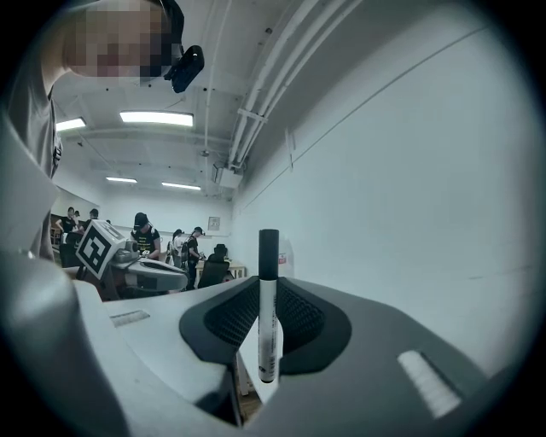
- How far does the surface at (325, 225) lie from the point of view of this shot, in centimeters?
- That's 89.3cm.
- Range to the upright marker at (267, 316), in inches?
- The camera is 3.9in from the upright marker at (267, 316).
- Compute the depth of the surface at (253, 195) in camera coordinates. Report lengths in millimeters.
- It's roughly 2522mm from the lens.
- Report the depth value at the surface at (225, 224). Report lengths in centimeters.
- It's 479.8cm away.
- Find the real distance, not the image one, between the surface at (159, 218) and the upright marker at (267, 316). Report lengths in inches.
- They're about 206.2in apart.
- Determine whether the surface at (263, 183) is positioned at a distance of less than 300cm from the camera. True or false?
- true
